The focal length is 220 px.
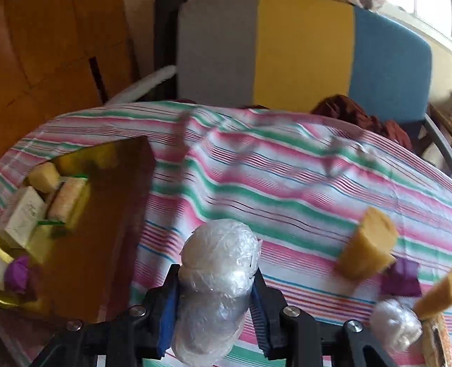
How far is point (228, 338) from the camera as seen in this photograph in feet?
0.269

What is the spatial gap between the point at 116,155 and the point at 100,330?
31.5cm

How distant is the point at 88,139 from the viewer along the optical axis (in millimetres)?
445

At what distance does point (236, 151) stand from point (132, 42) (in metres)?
1.352

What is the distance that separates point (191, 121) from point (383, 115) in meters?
0.771

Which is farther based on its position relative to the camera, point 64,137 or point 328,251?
point 64,137

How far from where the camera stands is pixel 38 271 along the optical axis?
20.4 cm

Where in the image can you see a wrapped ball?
[394,324]

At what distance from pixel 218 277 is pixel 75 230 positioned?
0.894ft

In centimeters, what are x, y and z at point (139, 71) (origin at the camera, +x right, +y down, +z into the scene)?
(-57.8, -80.4, 128.5)

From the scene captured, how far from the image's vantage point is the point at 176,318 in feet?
0.286

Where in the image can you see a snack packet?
(437, 346)

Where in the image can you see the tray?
(120, 220)

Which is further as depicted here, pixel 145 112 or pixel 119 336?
pixel 145 112

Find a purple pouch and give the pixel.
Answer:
(402, 277)

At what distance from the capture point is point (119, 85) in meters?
1.157

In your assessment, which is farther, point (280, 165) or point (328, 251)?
point (280, 165)

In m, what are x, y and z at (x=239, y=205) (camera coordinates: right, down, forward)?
(0.017, 0.028, 0.269)

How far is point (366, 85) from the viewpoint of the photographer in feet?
2.132

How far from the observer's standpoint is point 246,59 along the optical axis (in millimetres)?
789

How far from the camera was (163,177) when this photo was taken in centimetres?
31.6
